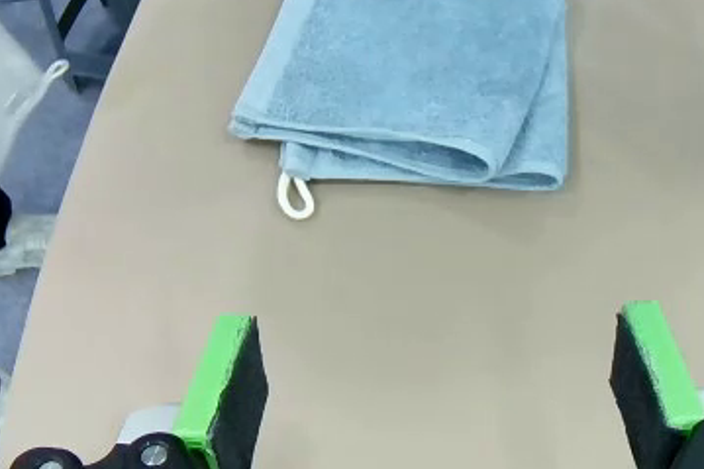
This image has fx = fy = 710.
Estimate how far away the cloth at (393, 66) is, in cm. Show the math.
True size: about 19.7 cm
Edge pixels: (258, 60), (566, 74)
Size in the image = sqrt((566 - 258)^2 + (74 - 60)^2) = 308 px
Distance = focal length * true size / size in the image = 710 * 19.7 / 308 = 45.4 cm
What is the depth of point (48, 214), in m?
1.288
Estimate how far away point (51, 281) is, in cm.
37.2
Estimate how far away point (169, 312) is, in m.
0.366
